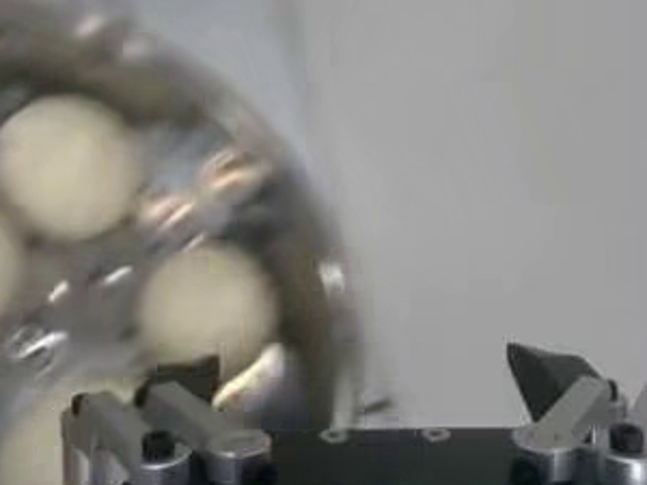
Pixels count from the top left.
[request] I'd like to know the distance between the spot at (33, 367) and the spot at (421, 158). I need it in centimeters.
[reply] 40.8 centimeters.
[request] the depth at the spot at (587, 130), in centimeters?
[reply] 52.3 centimeters.
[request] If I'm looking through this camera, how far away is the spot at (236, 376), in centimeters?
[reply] 38.2 centimeters.
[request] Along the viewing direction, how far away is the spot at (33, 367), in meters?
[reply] 0.345 meters.
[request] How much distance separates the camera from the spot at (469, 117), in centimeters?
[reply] 61.2 centimeters.
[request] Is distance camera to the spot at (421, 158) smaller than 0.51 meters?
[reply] No.
